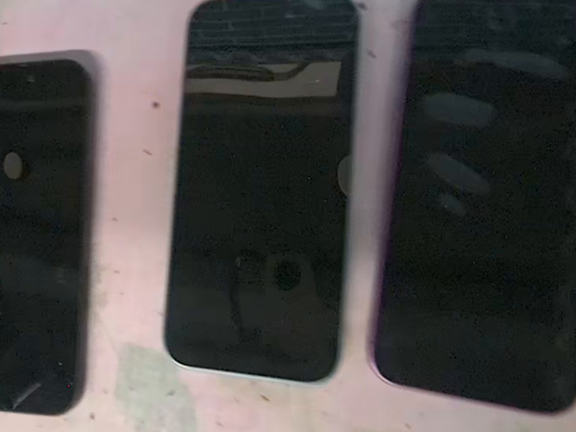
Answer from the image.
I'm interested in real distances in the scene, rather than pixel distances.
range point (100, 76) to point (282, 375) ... 14.7cm
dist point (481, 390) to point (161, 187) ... 14.2cm
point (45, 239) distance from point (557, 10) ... 21.8cm
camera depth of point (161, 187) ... 22.8cm
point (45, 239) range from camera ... 21.7cm
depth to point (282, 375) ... 21.3cm
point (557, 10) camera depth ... 22.9cm
